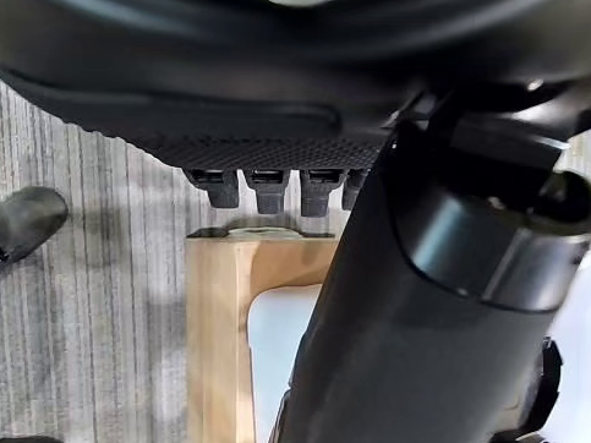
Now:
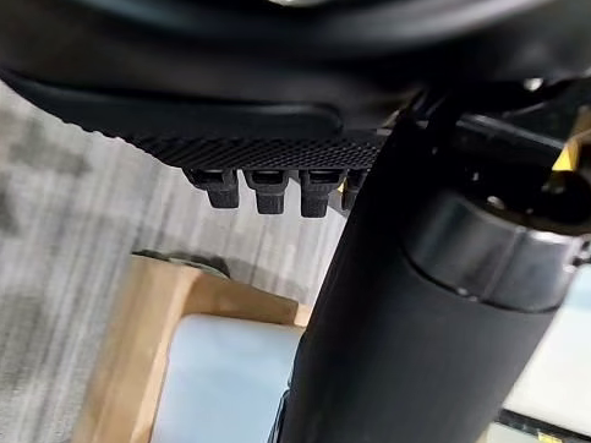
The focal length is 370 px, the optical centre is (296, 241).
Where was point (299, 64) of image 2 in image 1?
on the gripper
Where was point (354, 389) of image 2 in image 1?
on the gripper
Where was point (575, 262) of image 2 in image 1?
on the gripper
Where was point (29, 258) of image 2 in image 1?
[83, 272]
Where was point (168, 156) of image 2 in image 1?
on the gripper
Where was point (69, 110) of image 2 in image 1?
on the gripper
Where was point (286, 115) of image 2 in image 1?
on the gripper
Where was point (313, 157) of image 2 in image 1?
on the gripper
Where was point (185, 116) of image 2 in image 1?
on the gripper
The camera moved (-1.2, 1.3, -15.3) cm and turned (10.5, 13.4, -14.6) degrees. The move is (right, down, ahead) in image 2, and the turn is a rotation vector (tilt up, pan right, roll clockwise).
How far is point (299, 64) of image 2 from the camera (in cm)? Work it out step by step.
Same point in image 1: it moves with the camera, so can't triangulate
Estimated depth ≈ 5.1 cm
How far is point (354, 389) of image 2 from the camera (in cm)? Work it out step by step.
Same point in image 1: it moves with the camera, so can't triangulate
Estimated depth ≈ 6.4 cm
